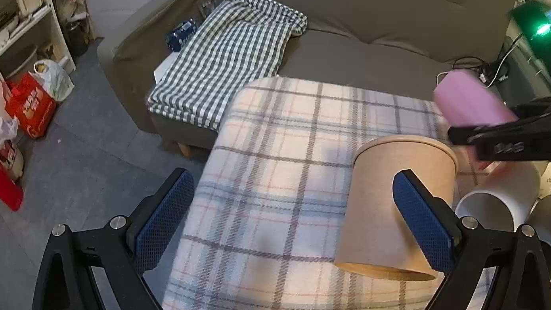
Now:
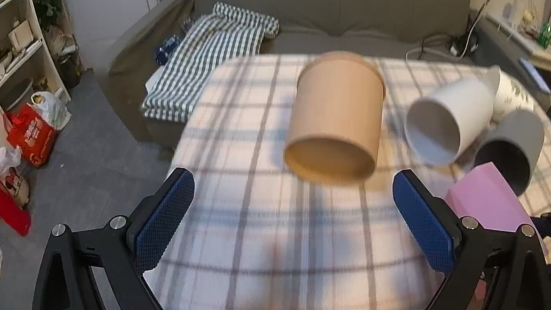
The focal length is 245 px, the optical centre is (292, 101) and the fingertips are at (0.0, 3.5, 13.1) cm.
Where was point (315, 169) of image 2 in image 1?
[363, 267]
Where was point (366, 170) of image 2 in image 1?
[418, 275]
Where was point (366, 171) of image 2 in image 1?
[418, 275]
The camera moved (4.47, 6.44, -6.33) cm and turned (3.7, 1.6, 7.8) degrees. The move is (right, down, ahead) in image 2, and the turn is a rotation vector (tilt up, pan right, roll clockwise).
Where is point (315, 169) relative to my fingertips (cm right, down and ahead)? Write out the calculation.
In image 1: (363, 267)
Lens distortion: too large to triangulate
Depth by eye ≈ 20.5 cm
Right of the camera ≈ 2.0 cm
Down from the camera ≈ 5.9 cm
Offset = (right, down, depth) - fingertips = (2.0, 5.9, 20.5) - (0.0, 3.5, 13.1) = (2.0, 2.4, 7.4) cm
Is that point where the fingertips would close? no
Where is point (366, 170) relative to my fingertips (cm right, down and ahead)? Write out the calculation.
In image 1: (418, 275)
Lens distortion: too large to triangulate
Depth by eye ≈ 18.2 cm
Right of the camera ≈ 5.9 cm
Down from the camera ≈ 5.5 cm
Offset = (right, down, depth) - fingertips = (5.9, 5.5, 18.2) - (0.0, 3.5, 13.1) = (5.9, 2.0, 5.1) cm
Is that point where the fingertips would close? no
